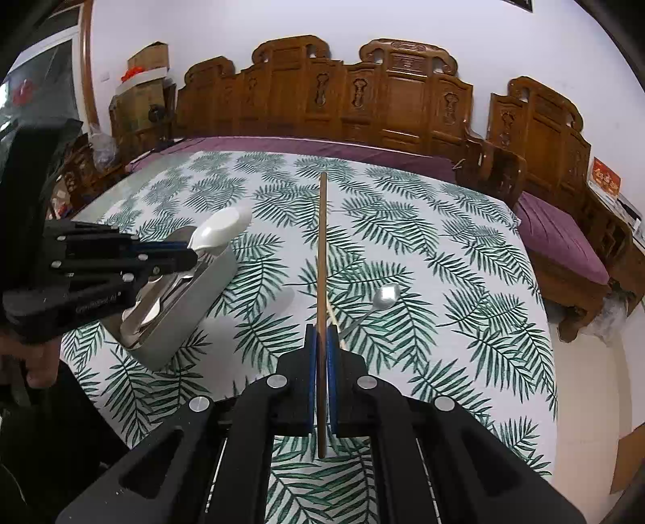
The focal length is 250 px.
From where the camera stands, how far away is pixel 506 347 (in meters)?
0.26

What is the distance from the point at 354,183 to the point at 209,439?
59.1cm

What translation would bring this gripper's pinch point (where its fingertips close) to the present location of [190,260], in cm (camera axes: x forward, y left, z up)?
(4.4, 10.2, 4.6)

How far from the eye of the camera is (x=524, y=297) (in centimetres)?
31.4

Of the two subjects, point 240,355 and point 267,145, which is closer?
point 240,355

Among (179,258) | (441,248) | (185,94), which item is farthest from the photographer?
(185,94)

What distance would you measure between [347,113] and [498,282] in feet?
3.92

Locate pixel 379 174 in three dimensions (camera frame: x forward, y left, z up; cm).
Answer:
(61.6, -15.5, 26.1)

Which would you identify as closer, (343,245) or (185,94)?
(343,245)

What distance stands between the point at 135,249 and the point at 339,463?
9.73 inches

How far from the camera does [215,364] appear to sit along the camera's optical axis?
0.25m

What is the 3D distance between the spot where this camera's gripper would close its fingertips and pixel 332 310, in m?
0.17

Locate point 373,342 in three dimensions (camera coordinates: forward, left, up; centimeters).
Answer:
(27.6, -6.1, -8.1)

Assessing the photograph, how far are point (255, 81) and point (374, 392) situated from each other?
5.740 ft

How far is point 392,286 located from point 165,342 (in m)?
0.30

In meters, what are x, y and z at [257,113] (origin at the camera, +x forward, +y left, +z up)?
(1.311, 0.402, 1.009)

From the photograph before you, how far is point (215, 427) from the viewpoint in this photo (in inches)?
2.27

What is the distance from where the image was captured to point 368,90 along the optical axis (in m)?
1.04

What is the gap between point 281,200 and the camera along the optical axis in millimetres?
509

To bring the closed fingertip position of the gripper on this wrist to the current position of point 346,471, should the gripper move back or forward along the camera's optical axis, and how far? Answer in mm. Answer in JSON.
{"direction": "forward", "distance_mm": 44}

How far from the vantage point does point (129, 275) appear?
0.11m

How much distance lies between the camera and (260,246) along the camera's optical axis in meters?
0.40

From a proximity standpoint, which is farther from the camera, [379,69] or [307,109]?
[307,109]

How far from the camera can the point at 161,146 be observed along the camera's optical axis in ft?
4.77

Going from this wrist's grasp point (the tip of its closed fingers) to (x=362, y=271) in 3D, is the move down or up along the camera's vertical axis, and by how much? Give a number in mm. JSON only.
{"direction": "up", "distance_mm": 38}

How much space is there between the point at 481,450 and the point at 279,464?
8.14 inches

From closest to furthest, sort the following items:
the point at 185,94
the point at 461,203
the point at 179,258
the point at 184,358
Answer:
the point at 179,258, the point at 184,358, the point at 461,203, the point at 185,94
